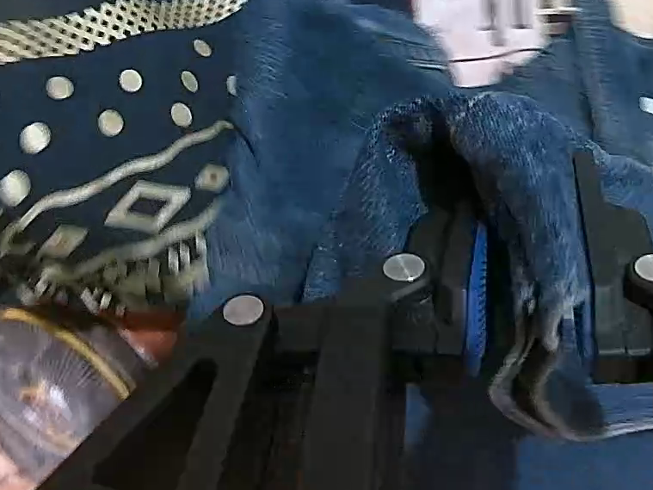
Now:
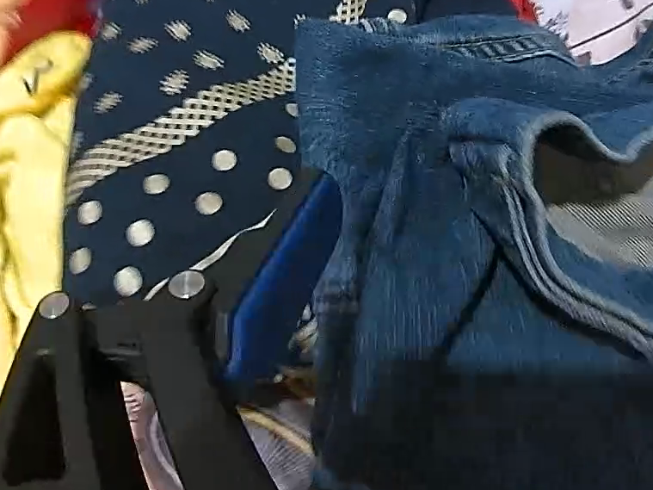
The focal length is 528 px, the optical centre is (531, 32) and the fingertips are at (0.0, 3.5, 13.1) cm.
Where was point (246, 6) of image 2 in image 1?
out of view
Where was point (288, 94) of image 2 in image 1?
[196, 29]
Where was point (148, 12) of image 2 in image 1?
out of view
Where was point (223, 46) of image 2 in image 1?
out of view
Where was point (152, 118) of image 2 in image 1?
[65, 12]
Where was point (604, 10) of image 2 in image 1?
[473, 39]
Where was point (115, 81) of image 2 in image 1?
out of view
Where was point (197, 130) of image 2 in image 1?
[108, 40]
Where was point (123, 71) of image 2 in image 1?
out of view
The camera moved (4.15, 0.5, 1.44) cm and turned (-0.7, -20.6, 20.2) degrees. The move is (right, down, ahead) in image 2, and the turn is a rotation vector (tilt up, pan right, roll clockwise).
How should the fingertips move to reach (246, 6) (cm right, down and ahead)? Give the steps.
Match in image 1: out of view, so can't triangulate
Depth by eye ≈ 21.2 cm
Right of the camera ≈ -12.8 cm
Down from the camera ≈ -1.2 cm
Offset = (right, down, depth) − fingertips = (-12.8, -1.2, 21.2) − (0.0, 3.5, 13.1) = (-12.8, -4.7, 8.1) cm
Would closing now pinch that exact spot? no
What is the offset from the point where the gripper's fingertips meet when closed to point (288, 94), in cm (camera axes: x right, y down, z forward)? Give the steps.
Match in image 1: (196, 29)
Lens distortion: too large to triangulate
Depth by eye ≈ 18.8 cm
Right of the camera ≈ -9.4 cm
Down from the camera ≈ 2.4 cm
Offset = (right, down, depth) − fingertips = (-9.4, 2.4, 18.8) − (0.0, 3.5, 13.1) = (-9.4, -1.1, 5.7) cm
Would closing now pinch that exact spot? no
